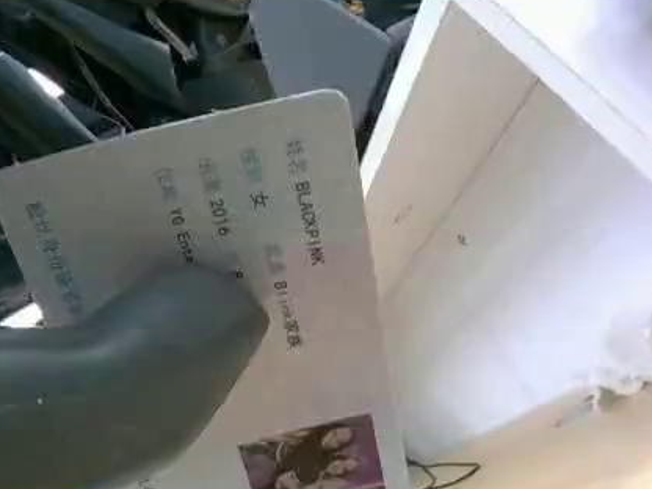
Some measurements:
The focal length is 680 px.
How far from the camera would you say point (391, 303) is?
~97.0 centimetres
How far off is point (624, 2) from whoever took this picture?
~34.2 centimetres
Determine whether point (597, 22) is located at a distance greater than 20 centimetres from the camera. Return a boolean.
true
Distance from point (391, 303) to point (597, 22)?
~66.2 centimetres
